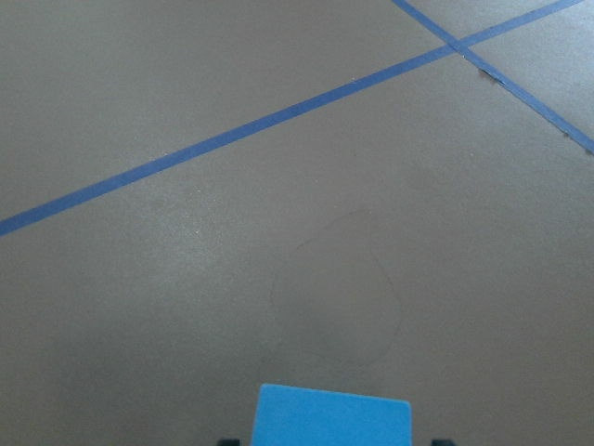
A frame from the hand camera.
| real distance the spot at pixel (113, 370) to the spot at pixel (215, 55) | 9.2 inches |
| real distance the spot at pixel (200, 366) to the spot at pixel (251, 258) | 2.4 inches |
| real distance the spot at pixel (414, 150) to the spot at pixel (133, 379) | 8.1 inches |
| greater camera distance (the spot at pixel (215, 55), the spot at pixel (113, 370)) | the spot at pixel (215, 55) |
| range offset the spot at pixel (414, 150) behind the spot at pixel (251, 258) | 1.8 inches |
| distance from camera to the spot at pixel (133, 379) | 7.6 inches |
